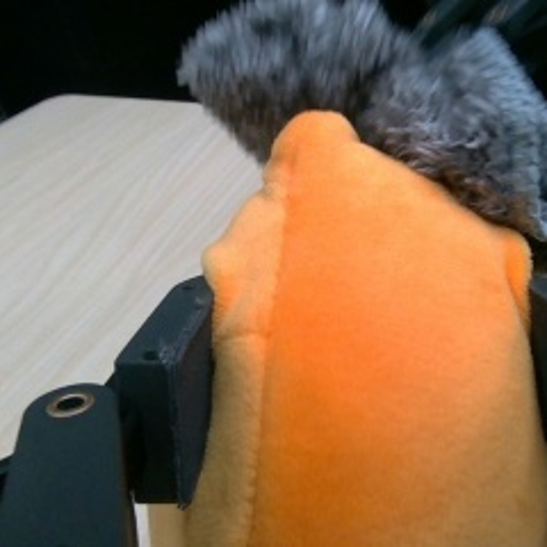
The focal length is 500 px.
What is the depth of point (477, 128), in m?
0.116
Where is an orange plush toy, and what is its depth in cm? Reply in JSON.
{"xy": [374, 450], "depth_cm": 7.8}
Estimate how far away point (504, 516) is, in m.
0.078
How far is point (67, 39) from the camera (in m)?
1.073
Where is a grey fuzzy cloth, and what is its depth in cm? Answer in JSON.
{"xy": [445, 108], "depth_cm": 11.7}
